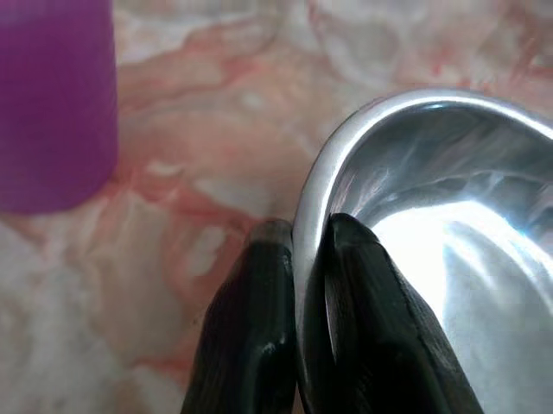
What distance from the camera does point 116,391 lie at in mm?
106

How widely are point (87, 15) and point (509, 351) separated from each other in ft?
0.596

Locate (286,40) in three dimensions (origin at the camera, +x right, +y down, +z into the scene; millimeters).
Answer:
(4, -113, 234)

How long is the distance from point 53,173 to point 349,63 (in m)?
0.195

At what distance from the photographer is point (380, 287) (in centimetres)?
6.5

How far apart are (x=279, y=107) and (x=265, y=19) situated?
0.090 meters

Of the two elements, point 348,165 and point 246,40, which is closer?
point 348,165

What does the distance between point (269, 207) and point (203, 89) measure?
0.267 feet

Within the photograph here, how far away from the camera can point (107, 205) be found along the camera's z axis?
0.139 meters

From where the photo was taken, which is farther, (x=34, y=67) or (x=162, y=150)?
(x=162, y=150)

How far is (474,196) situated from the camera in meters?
0.151

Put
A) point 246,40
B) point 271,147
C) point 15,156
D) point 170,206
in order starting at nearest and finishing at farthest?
point 15,156 < point 170,206 < point 271,147 < point 246,40

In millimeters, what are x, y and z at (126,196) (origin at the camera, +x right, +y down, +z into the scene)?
(-63, -5, 143)

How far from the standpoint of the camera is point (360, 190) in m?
0.137

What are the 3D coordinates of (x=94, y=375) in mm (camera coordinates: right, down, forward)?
(-57, 51, 107)

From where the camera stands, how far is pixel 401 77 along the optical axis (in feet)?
0.799

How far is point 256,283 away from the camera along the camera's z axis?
6.5 cm

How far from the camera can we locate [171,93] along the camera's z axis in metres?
0.181

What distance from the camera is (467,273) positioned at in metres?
0.148

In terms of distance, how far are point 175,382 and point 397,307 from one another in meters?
0.081

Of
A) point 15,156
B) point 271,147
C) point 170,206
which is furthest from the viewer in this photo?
point 271,147

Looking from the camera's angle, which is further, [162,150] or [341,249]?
[162,150]

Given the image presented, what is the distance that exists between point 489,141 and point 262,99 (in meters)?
0.115
